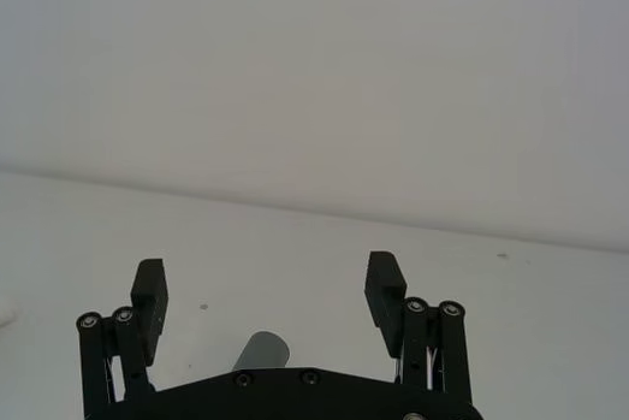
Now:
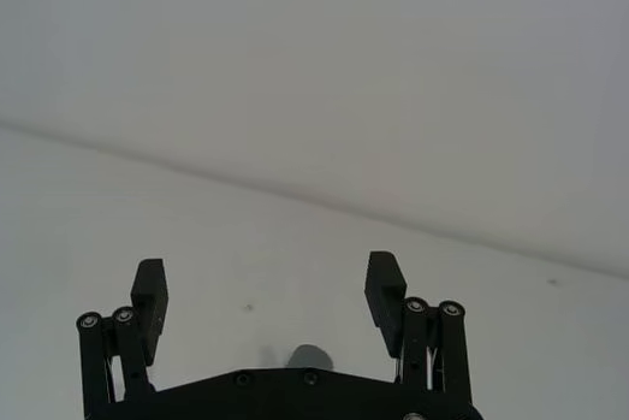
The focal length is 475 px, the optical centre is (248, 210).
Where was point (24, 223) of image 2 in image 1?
out of view
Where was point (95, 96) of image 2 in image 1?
[33, 117]
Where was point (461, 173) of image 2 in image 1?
[395, 156]
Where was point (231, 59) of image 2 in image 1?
[165, 65]
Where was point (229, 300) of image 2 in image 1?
[178, 298]
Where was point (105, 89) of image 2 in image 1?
[42, 108]
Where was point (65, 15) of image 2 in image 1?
out of view
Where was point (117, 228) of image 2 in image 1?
[60, 242]
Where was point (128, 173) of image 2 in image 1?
[71, 191]
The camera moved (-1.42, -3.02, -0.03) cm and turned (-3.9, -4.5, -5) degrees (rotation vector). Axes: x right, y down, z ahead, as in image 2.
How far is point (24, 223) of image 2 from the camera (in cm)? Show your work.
Match in image 1: out of view, so can't triangulate
Depth by eye ≈ 44.4 cm
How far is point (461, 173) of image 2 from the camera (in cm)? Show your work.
Match in image 1: (395, 156)
Lens distortion: small
Corrected for the turn = (395, 156) rotated by (3.9, 4.5, 5) degrees = (444, 136)
Shift in y = 136 - 173 = -37 px
Pixels from centre = 136 - 210 = -74 px
Depth = (focal length · move down - pixels from centre · move ahead) / shift = (475 · (-3.02) - (-74) · (-0.03)) / (-37) = (-1434.5 - 2.22) / (-37) = -1436.72 / (-37) = 38.8 cm
